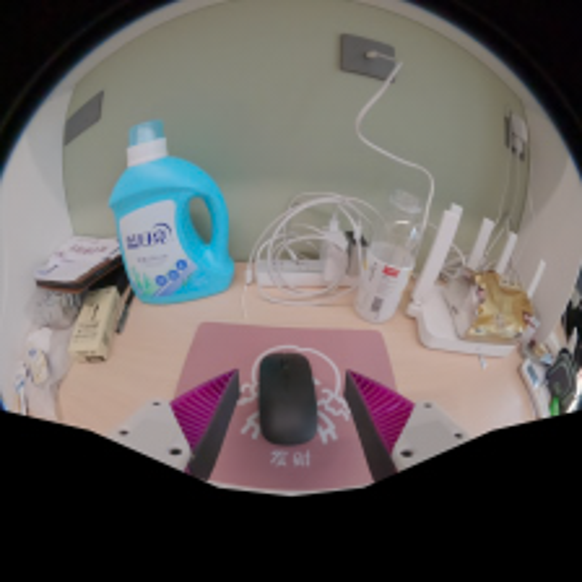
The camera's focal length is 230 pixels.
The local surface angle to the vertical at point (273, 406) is 77°.
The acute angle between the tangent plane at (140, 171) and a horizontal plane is 64°.
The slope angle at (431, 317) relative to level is 4°.
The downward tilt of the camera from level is 40°.
